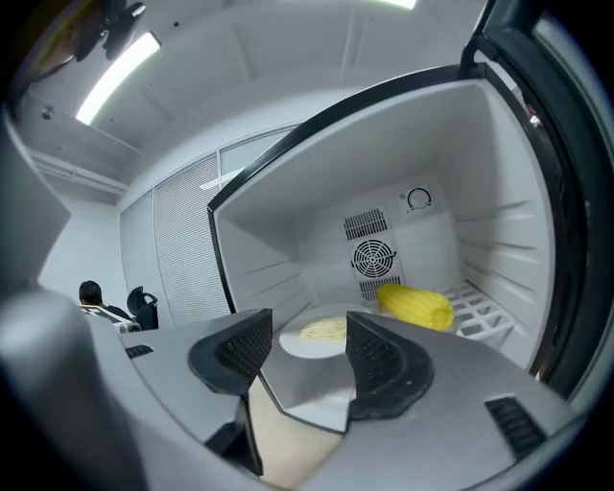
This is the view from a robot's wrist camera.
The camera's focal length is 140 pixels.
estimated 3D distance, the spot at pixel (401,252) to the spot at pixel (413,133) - 215 mm.
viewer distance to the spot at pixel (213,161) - 1329 mm.
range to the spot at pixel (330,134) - 108 mm.
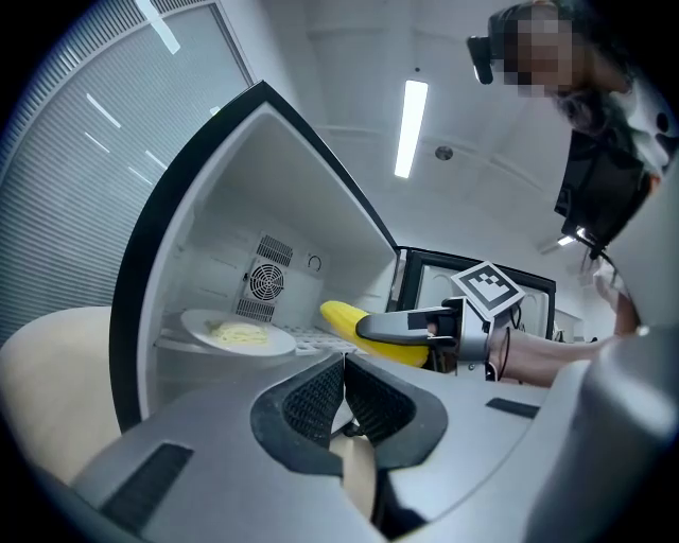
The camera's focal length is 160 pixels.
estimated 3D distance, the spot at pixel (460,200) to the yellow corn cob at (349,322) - 3670 mm.
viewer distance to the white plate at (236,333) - 160 mm.
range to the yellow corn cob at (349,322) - 189 mm.
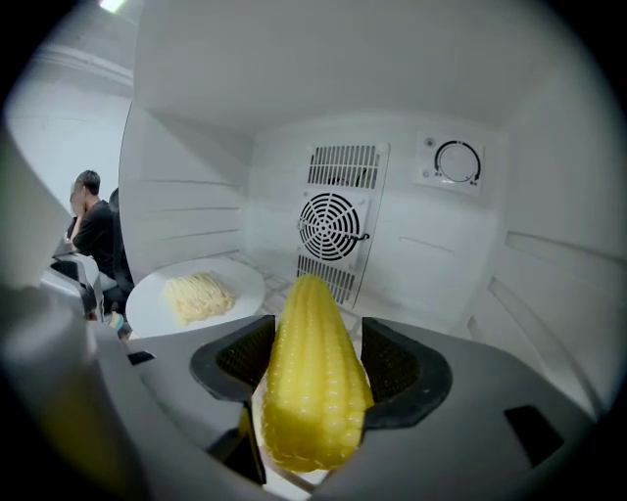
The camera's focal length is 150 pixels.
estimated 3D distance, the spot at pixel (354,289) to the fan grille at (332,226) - 77 mm.
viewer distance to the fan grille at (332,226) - 159 mm.
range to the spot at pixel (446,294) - 108 mm.
